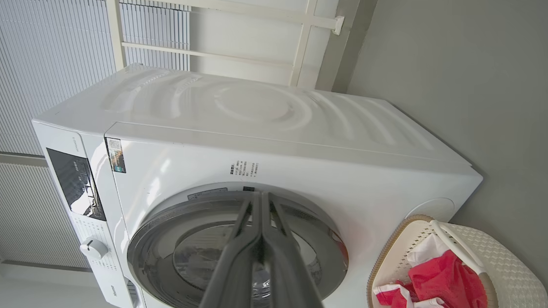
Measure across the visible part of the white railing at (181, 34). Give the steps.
Physical span ≈ 90.2 cm
Edge pixels: (110, 34), (308, 34)
Span in the image = 308 − 110 = 198 px
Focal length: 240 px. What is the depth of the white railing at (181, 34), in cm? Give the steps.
Distance from the camera = focal length × physical span / span in the image = 240 × 90.2 / 198 = 109.3 cm
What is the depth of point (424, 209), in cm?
49.7
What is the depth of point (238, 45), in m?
1.268
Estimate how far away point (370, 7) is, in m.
0.972
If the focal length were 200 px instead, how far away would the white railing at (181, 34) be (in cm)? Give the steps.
Distance from the camera = focal length × physical span / span in the image = 200 × 90.2 / 198 = 91.1 cm
